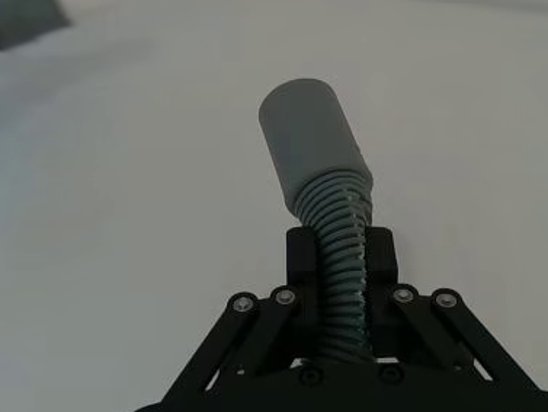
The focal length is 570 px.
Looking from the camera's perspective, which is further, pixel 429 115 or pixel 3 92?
pixel 3 92

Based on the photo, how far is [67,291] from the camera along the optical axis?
0.28 m

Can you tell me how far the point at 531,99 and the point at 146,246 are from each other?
21.4 cm

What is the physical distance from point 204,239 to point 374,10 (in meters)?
0.20

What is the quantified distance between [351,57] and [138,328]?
19.8 cm

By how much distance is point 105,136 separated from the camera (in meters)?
0.34

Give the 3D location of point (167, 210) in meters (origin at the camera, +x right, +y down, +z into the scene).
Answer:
(-0.054, 0.002, 0.300)

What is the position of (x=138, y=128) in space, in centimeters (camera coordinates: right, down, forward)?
(-7.9, -4.6, 34.3)

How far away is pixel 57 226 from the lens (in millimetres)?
309

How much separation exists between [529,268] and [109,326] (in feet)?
0.61

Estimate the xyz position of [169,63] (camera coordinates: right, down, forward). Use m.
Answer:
(-0.068, -0.094, 0.377)

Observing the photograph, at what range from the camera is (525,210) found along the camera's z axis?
0.834ft

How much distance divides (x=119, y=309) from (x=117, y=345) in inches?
0.71

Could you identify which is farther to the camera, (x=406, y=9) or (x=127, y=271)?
(x=406, y=9)

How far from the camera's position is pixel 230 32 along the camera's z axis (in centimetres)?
38.6

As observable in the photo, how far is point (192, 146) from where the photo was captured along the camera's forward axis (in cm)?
32.5

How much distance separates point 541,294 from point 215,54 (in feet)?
0.81

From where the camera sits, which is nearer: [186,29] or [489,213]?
[489,213]

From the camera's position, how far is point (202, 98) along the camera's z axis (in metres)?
0.35

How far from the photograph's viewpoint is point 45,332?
271mm

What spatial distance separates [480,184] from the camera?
268 mm
